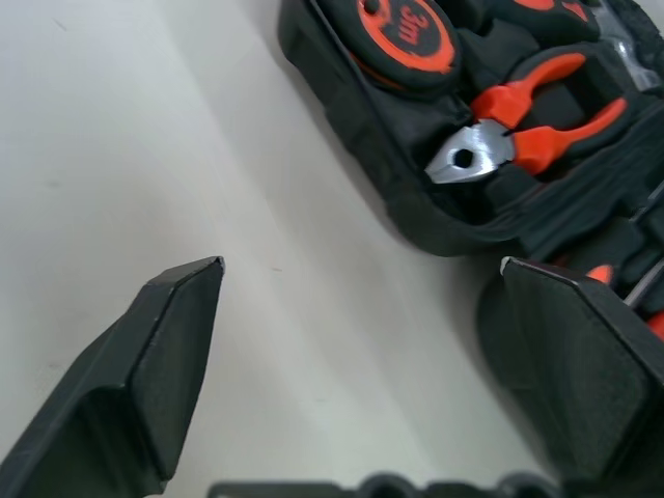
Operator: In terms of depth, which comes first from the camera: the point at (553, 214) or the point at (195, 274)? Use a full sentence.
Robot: Looking at the point at (553, 214) and the point at (195, 274), the camera sits closer to the point at (195, 274).
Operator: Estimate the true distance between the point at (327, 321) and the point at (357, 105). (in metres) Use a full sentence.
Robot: The point at (327, 321) and the point at (357, 105) are 0.076 m apart.
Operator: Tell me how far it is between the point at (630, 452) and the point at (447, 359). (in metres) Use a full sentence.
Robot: The estimated distance from the point at (447, 359) to the point at (630, 452) is 0.084 m.
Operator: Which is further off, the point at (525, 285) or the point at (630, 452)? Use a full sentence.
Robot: From the camera's viewpoint, the farther of the point at (525, 285) and the point at (630, 452) is the point at (525, 285).
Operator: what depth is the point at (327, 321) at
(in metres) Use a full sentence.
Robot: The z-distance from the camera to the point at (327, 321) is 0.133 m.
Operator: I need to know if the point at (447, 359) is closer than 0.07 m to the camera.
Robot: no
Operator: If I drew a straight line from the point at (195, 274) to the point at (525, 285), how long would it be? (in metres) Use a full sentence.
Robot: Going straight from the point at (195, 274) to the point at (525, 285) covers 0.071 m.
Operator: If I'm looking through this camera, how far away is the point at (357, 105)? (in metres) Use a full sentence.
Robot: From the lens, the point at (357, 105) is about 0.145 m away.
